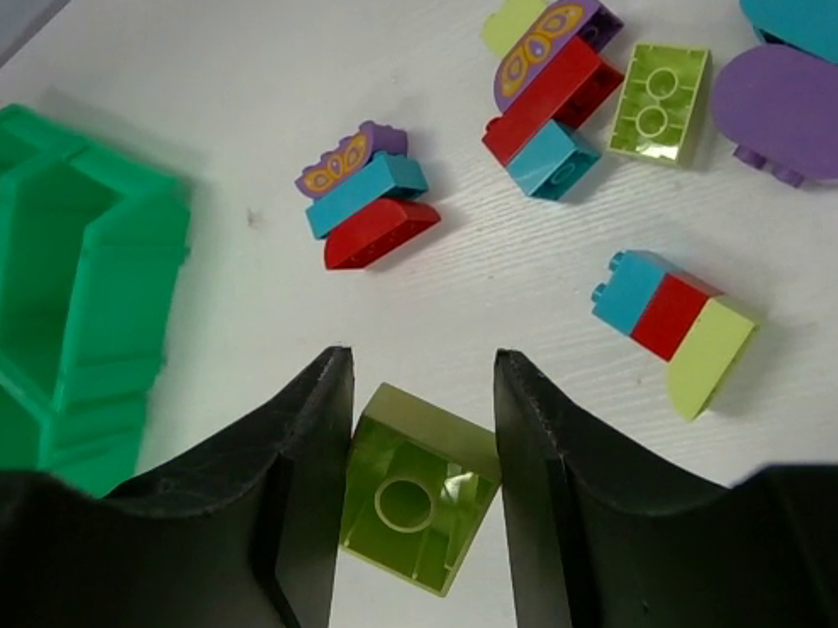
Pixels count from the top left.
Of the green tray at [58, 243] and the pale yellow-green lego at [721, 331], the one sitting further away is the green tray.
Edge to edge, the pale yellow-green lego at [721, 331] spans 19 millimeters.
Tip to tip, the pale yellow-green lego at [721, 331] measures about 45 millimeters.
